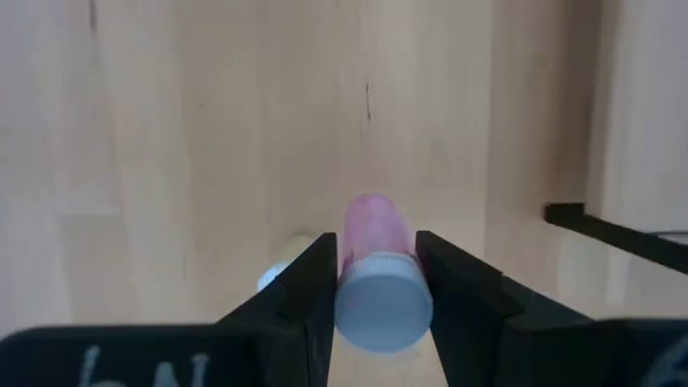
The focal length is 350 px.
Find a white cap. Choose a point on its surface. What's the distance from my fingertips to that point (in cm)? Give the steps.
Where the fingertips would meet: at (378, 249), depth ≈ 10.9 cm
White cap: at (383, 300), depth ≈ 8.3 cm
Ahead = object depth - fingertip depth = 8.3 - 10.9 = -2.6 cm
Right of the fingertips ≈ -0.1 cm
Down from the fingertips ≈ 0.8 cm
Total distance = sqrt(ahead^2 + right^2 + down^2) = sqrt((-2.6)^2 + (-0.1)^2 + 0.8^2) = 2.7 cm
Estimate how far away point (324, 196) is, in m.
0.218
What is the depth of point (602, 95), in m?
0.167
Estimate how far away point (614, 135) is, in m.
0.163
